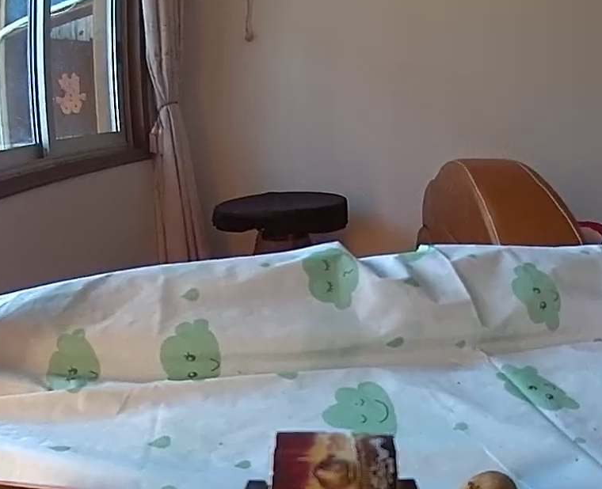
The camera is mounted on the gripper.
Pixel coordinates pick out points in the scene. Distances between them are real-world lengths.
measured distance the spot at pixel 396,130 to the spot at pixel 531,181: 1.12 m
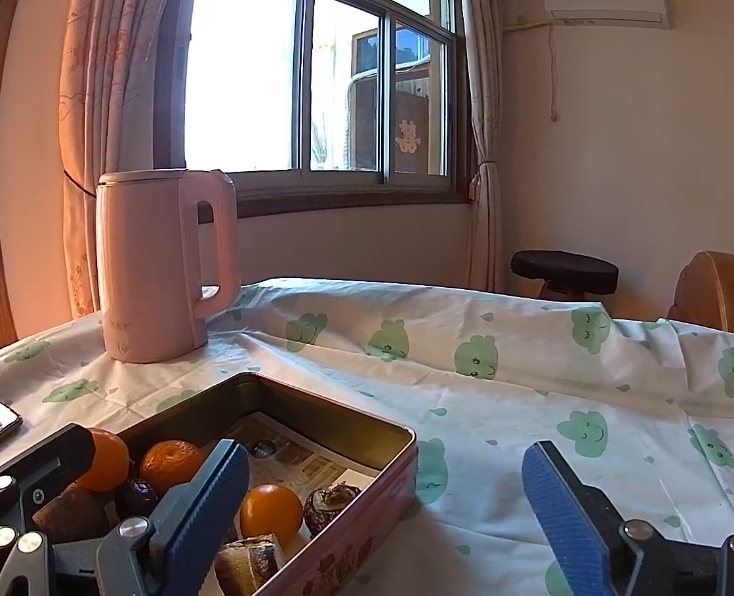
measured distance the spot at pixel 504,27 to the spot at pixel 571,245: 1.55 m
